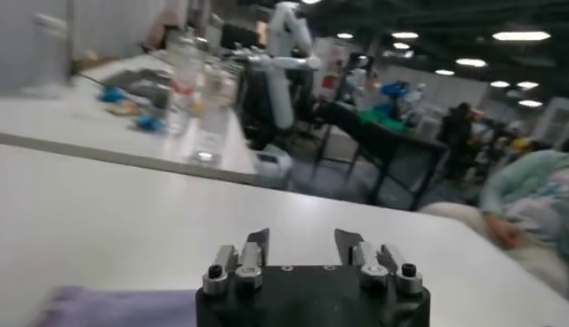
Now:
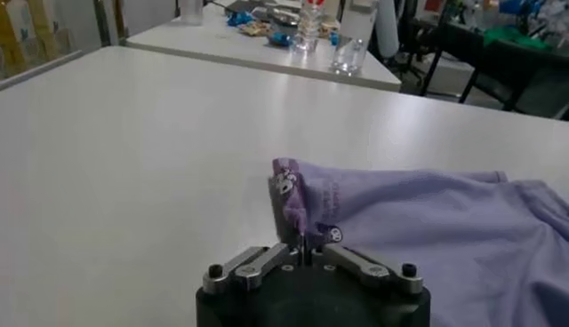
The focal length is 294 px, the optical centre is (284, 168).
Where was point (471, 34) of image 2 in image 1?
[351, 113]
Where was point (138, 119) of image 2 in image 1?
out of view
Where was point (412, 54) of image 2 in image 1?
[310, 124]
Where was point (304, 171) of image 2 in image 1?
[72, 310]
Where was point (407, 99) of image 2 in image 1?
[253, 194]
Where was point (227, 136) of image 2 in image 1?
[3, 261]
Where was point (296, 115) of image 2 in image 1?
[117, 221]
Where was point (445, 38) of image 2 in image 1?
[333, 114]
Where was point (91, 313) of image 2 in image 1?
out of view
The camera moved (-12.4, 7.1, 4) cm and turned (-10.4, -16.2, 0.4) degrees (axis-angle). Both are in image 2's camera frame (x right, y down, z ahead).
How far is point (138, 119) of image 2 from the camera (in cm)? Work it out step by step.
Same point in image 1: out of view, so can't triangulate
Depth ≈ 33.7 cm
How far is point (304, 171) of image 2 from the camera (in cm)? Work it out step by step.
Same point in image 1: (72, 310)
Lens distortion: small
Without the rotation = (72, 310) rotated by (10.4, 16.2, -0.4) degrees = (188, 236)
Parallax in x = 188 - 304 = -116 px
Pixels from centre = 188 - 284 = -96 px
Depth = (focal length × move right - pixels from centre × move ahead) / parallax = (294 × (-12.4) - (-96) × 4) / (-116) = (-3645.6 - (-384)) / (-116) = -3261.6 / (-116) = 28.1 cm
